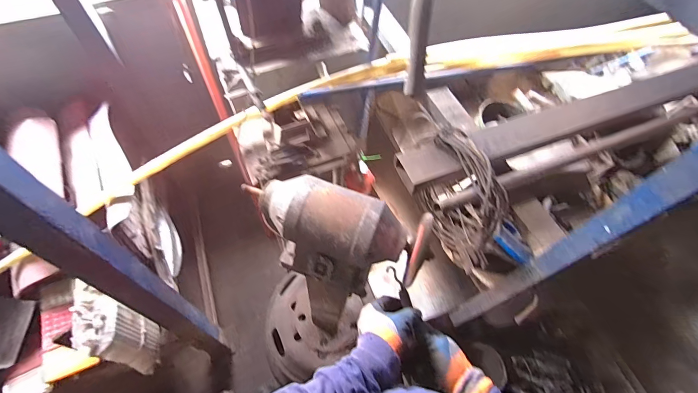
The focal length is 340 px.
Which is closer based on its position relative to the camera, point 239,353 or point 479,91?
point 239,353

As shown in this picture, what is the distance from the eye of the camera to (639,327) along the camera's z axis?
5.492 feet

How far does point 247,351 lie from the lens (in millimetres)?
1482

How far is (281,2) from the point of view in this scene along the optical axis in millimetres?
1012

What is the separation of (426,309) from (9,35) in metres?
1.762

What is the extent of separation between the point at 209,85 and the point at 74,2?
459 mm

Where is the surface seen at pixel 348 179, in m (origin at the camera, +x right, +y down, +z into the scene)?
(-0.003, -0.077, 1.507)

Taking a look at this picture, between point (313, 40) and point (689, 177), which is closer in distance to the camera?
point (689, 177)

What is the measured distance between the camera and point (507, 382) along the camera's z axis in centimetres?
139.6

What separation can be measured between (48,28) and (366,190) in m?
1.285

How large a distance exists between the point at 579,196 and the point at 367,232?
4.048 ft

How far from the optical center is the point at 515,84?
172.0 cm

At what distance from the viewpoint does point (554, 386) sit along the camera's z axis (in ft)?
4.473

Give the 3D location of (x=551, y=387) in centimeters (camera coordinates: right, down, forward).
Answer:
(81.3, 76.6, 136.0)

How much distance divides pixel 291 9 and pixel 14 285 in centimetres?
126.6

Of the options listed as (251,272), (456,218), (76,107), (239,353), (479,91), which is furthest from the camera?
(479,91)

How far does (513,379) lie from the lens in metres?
1.397

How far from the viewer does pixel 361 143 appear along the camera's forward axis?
1.498m

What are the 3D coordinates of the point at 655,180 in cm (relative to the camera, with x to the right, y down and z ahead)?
(49.9, -2.6, 55.3)

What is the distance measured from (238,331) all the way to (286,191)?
116.3cm

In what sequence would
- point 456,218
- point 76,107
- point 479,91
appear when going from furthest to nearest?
point 479,91, point 76,107, point 456,218

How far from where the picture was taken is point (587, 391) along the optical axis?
4.509 ft

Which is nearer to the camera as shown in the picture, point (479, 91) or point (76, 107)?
point (76, 107)
